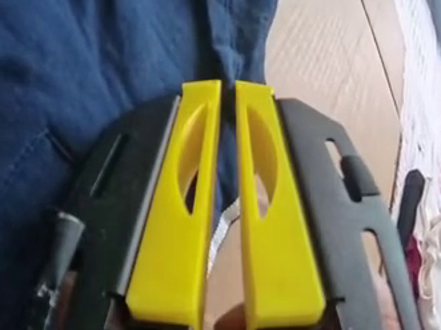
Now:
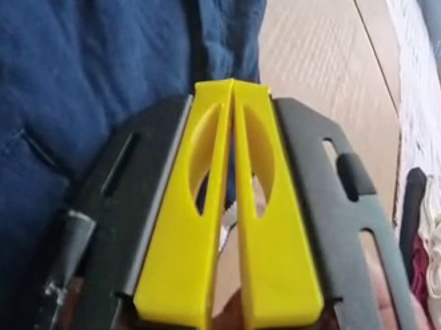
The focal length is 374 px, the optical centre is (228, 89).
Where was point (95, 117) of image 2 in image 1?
[111, 118]
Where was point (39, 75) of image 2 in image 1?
[62, 79]
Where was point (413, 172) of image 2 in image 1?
[412, 173]
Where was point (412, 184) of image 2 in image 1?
[410, 185]
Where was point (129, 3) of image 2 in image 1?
[146, 10]
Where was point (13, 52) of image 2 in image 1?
[39, 58]
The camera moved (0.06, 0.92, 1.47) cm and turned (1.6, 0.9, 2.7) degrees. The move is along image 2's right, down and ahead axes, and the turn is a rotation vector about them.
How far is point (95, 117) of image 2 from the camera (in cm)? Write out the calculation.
Match in image 1: (111, 118)
Lens distortion: too large to triangulate
Depth ≈ 16.3 cm
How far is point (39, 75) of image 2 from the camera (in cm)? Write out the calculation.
Match in image 1: (62, 79)
Lens distortion: too large to triangulate
Depth ≈ 14.2 cm
